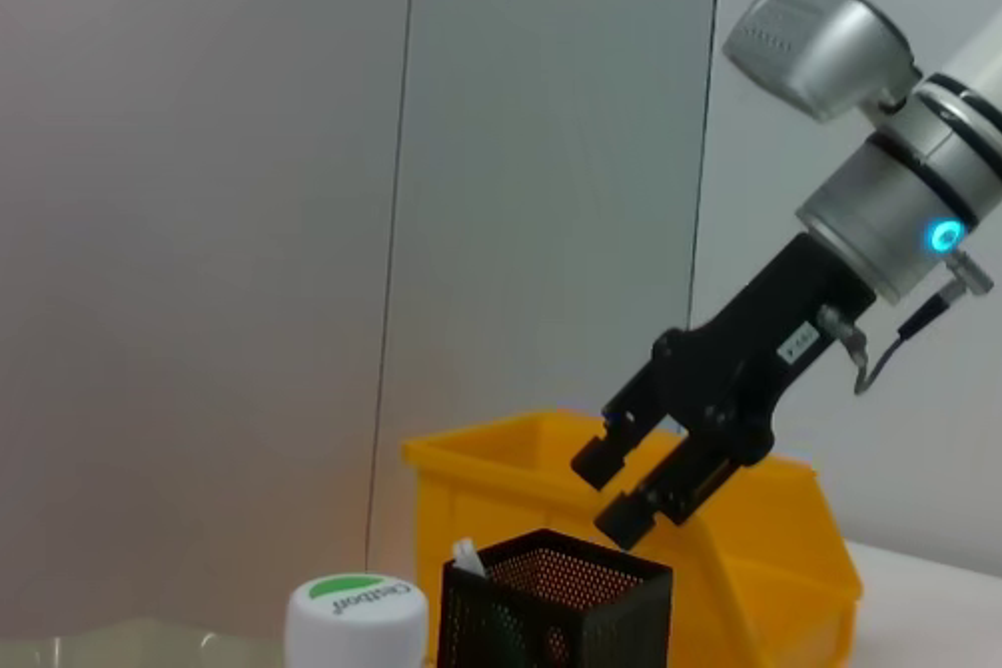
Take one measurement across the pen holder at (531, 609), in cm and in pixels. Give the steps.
Physical span ~ 9.6 cm
Opposite edges: (444, 599), (669, 599)
Apparent span = 669 - 444 = 225 px
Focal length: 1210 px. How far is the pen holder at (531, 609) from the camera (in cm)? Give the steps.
Distance = focal length * physical span / apparent span = 1210 * 9.6 / 225 = 51.6 cm
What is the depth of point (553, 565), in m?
0.562
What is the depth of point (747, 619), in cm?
56.5
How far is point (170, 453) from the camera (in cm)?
59.9
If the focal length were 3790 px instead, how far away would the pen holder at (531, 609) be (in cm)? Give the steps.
Distance = focal length * physical span / apparent span = 3790 * 9.6 / 225 = 161.7 cm
